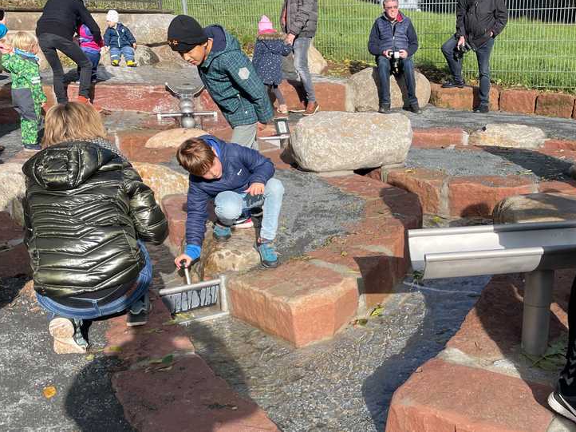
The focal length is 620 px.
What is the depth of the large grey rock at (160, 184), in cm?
443.0
